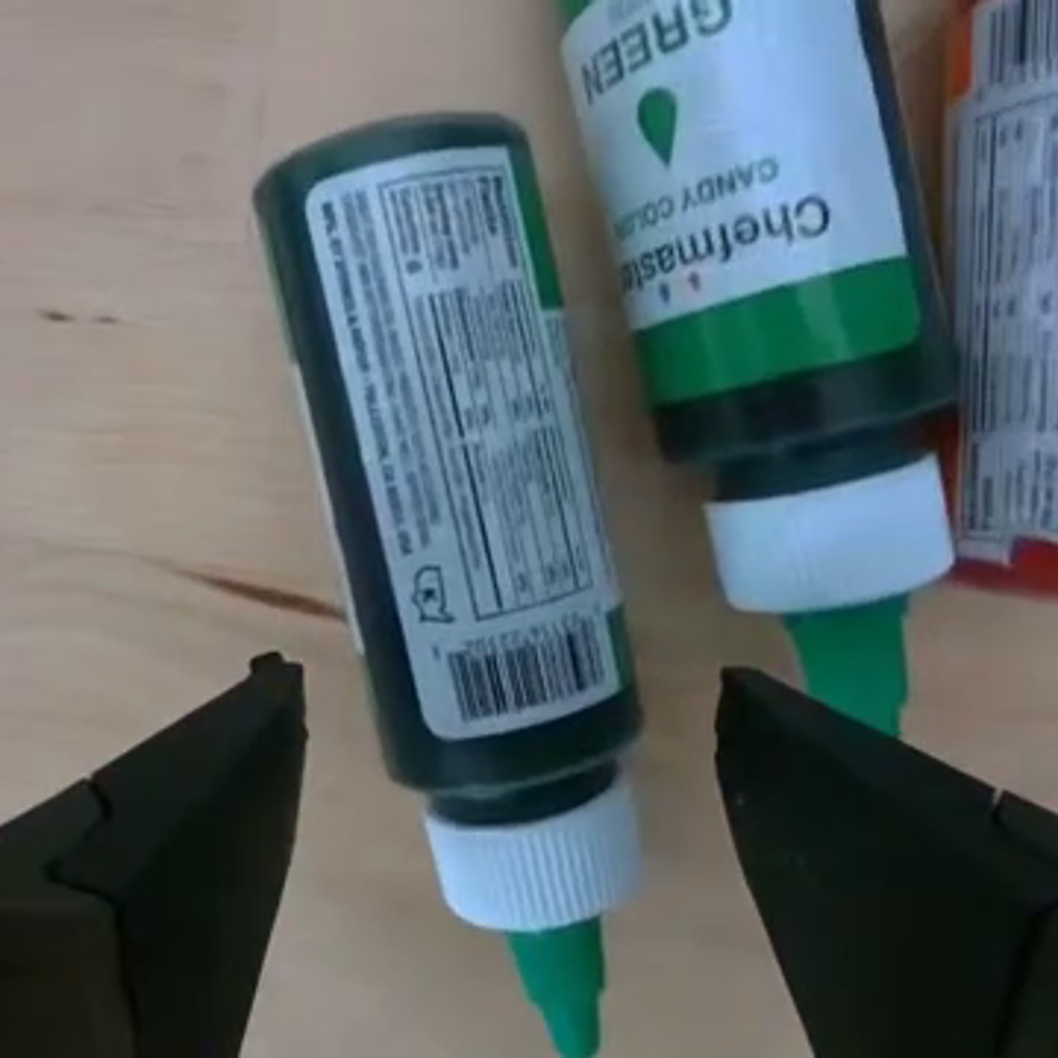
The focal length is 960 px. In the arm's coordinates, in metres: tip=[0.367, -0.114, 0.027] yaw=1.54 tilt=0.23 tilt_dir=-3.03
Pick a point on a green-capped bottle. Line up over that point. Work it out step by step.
Green-capped bottle: pixel (454, 504)
Spot straight below the gripper: (503, 698)
Error right in the picture ≈ -0.006 m
Error up in the picture ≈ 0.023 m
Picture right, in the arm's axes = (cos(yaw), sin(yaw)) = (cos(1.54), sin(1.54)) = (0.031, 1.000)
Picture up, in the arm's axes = (-sin(yaw), cos(yaw)) = (-1.000, 0.031)
Move = error right × picture right + error up × picture up = -0.006 × (0.031, 1.000) + 0.023 × (-1.000, 0.031) = (-0.023, -0.005) m
New position = tip + move = (0.367, -0.114) + (-0.023, -0.005) = (0.344, -0.119) m
Distance to move = √((-0.023)² + (-0.005)²) = 0.024 m
Already lined up (within 0.02 m)? 0.024 ≥ 0.02, so no
